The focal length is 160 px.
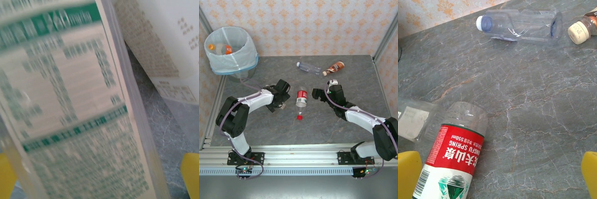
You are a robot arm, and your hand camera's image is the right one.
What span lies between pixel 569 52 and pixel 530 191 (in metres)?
0.215

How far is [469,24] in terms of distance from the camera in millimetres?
441

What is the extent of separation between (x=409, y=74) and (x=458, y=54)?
16.2 centimetres

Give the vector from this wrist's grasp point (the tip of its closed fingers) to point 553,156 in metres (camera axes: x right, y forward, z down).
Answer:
(0.067, 0.105, 0.036)

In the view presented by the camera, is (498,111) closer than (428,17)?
Yes

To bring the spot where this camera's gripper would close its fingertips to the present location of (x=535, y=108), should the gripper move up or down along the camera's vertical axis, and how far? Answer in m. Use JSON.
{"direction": "up", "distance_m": 0.021}

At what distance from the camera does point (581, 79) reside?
0.231 m

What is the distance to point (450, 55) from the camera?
40.4 cm

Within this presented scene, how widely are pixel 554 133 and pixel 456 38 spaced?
0.356 meters

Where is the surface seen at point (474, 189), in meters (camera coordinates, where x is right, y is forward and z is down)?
(-0.032, 0.219, 0.122)

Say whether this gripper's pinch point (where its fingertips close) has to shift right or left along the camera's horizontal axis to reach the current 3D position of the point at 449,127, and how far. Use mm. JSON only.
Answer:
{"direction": "left", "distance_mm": 65}

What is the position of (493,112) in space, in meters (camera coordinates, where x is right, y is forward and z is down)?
(-0.006, 0.268, 0.021)

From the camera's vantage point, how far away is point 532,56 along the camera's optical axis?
0.291 m

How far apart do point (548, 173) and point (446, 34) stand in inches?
17.61

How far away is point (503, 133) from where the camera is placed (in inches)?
9.53

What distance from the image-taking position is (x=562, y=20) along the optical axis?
30.4 cm

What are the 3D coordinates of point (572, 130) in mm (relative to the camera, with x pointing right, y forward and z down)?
(96, 203, 39)

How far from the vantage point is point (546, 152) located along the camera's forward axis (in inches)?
8.03

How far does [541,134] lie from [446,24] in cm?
45.3

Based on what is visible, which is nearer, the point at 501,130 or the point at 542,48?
the point at 501,130

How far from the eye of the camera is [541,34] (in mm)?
263

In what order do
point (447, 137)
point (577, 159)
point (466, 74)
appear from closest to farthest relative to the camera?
point (577, 159) → point (447, 137) → point (466, 74)

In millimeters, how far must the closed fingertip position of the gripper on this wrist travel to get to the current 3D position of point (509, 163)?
134

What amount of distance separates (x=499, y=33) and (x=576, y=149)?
248mm

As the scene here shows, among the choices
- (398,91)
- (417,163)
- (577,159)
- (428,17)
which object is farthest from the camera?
(428,17)

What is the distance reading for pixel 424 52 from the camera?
0.471 meters

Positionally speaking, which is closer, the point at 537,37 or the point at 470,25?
the point at 537,37
